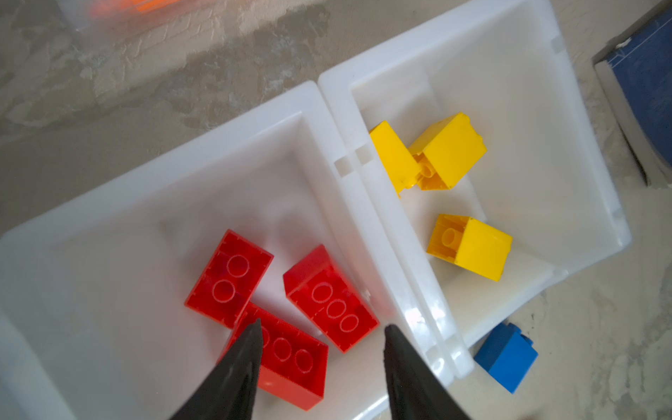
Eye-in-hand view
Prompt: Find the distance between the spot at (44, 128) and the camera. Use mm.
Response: roughly 136 millimeters

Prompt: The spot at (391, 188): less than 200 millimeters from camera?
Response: yes

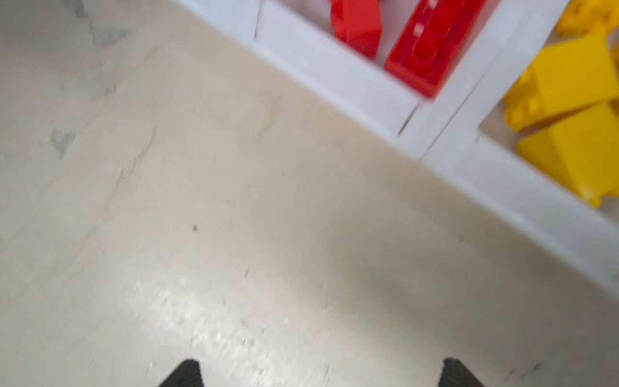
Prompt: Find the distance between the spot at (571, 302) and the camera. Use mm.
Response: roughly 178 millimeters

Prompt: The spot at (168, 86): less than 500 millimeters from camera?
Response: yes

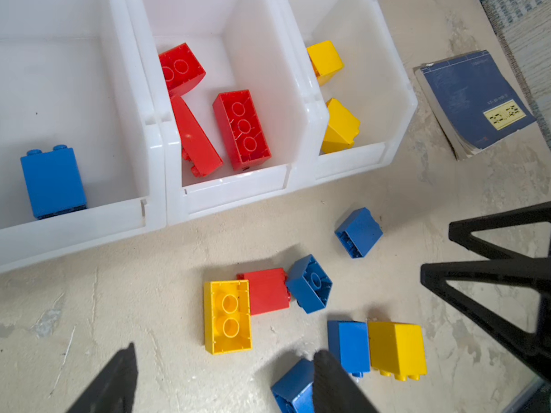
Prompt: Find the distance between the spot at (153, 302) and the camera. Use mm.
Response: roughly 226 millimeters

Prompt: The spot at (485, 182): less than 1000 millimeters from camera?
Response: yes

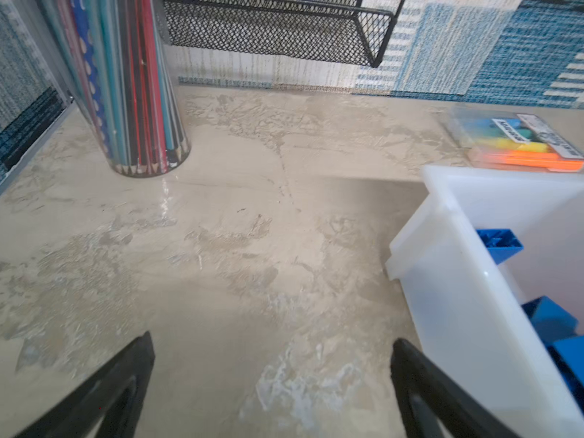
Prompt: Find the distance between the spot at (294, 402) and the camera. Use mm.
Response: roughly 150 millimeters

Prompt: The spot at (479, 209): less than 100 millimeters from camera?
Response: no

